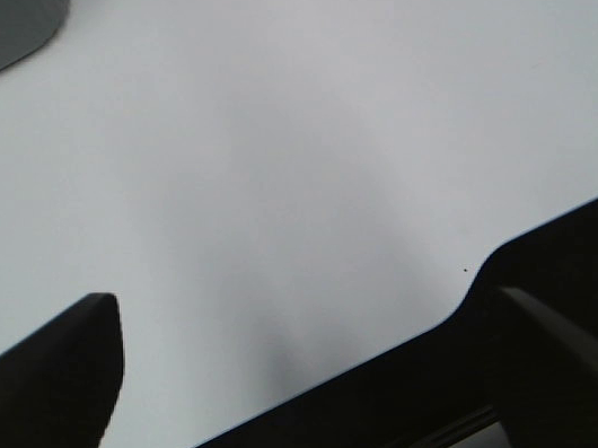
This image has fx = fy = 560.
is the surface at (424, 222) further away than 50 centimeters from cam
Answer:
No
What distance separates the surface at (122, 38) from the camera, in cm? A rough figure will do.
Answer:
37 centimeters
When you look at this picture and think about how far things are from the camera, which would you say is nearer, the surface at (68, 393) or the surface at (504, 441)?
Answer:
The surface at (68, 393)
distance camera the surface at (304, 103)
(Unit: cm) A rough figure will do.
Answer:
35 centimeters
Estimate how far from the lens the surface at (359, 177) is. (Unit: cm) A rough figure will do.
Answer:
34 centimeters
What's the length of the vector from the surface at (504, 441) to the surface at (122, 38), in cm? A rough figure will do.
Answer:
53 centimeters
Along the viewing direction, how far away is the surface at (50, 411), in cm? A rough figure will do.
Answer:
9 centimeters
What's the distance between the surface at (304, 103) and the surface at (424, 222), in cm? A rough figure will do.
Answer:
11 centimeters
